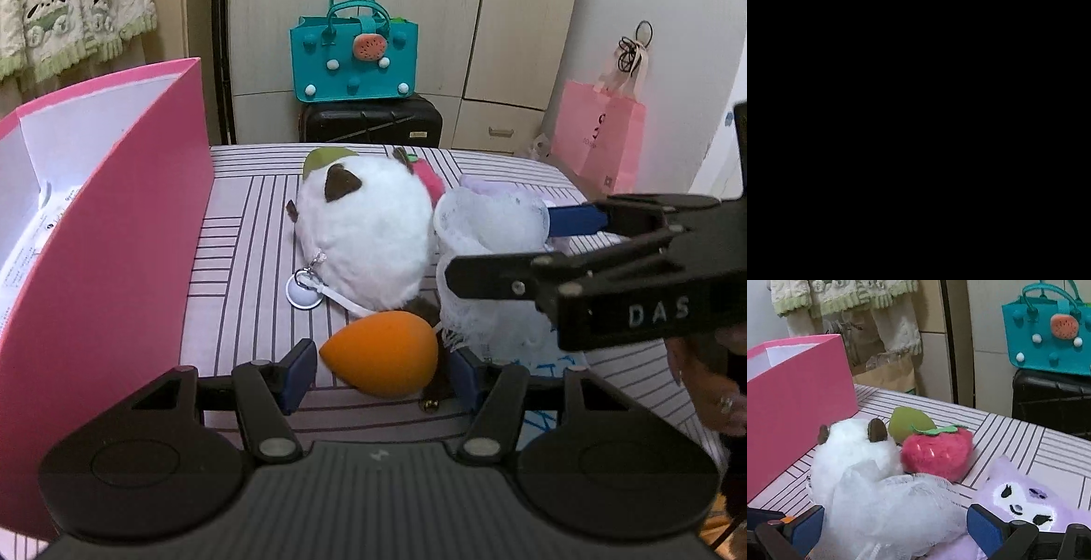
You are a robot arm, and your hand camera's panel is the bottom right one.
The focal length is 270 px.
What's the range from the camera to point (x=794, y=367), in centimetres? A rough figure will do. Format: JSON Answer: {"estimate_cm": 25}
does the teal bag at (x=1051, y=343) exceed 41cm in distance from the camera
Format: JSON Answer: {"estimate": true}
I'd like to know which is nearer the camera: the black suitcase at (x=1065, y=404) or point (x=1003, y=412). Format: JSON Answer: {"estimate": "black suitcase at (x=1065, y=404)"}
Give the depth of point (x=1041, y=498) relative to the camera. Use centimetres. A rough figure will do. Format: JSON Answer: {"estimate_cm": 15}
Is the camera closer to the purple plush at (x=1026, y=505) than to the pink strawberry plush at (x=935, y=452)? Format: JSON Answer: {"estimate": true}
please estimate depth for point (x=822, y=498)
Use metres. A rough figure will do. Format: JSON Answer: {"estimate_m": 0.16}
